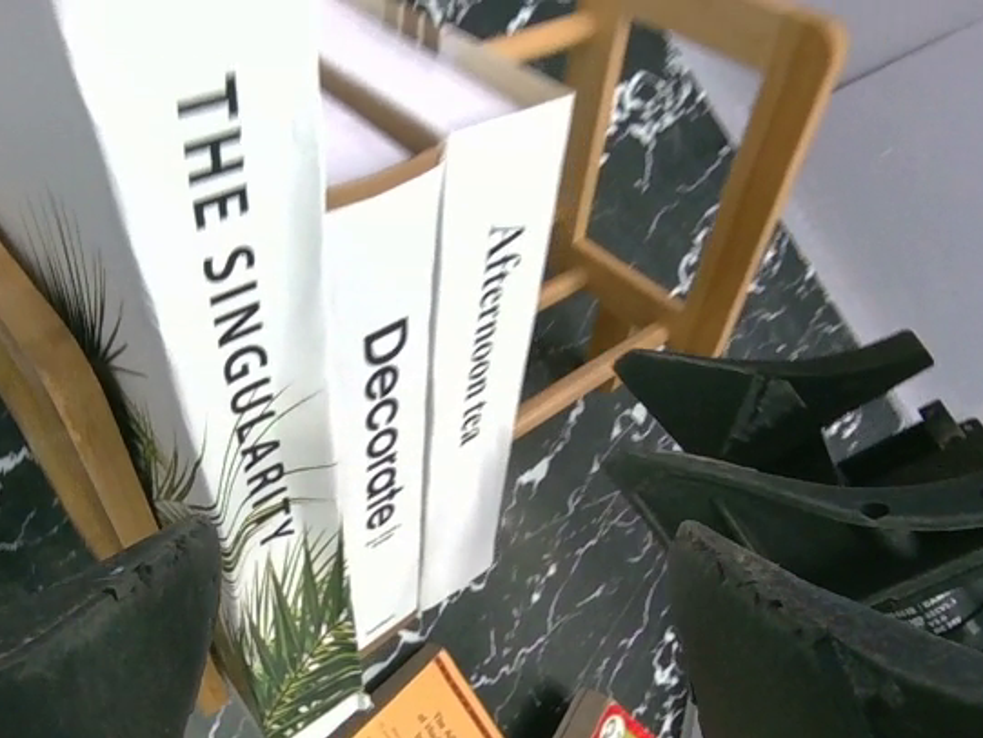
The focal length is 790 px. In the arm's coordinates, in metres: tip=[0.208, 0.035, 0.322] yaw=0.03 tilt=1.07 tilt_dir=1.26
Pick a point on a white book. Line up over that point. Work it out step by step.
White book: pixel (119, 117)
Spot straight below the gripper: (307, 532)
Offset right in the picture ≈ -0.061 m
Offset up in the picture ≈ 0.063 m
Picture right, in the arm's axes = (cos(yaw), sin(yaw)) = (cos(0.03), sin(0.03)) = (1.000, 0.030)
Picture up, in the arm's axes = (-sin(yaw), cos(yaw)) = (-0.030, 1.000)
Move = offset right · picture right + offset up · picture up = -0.061 · (1.000, 0.030) + 0.063 · (-0.030, 1.000) = (-0.063, 0.061) m
Goal = tip + move = (0.208, 0.035) + (-0.063, 0.061) = (0.145, 0.096) m
Distance to move = √((-0.063)² + 0.061²) = 0.088 m
Lined up before the move (within 0.02 m)? 0.088 ≥ 0.02, so no
